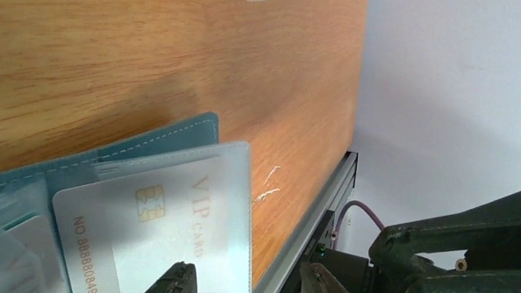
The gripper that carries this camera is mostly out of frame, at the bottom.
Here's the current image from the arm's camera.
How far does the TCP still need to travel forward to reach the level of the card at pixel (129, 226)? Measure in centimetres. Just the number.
1.4
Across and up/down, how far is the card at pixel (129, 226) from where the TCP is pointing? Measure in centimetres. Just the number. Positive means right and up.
-3.7, 0.8
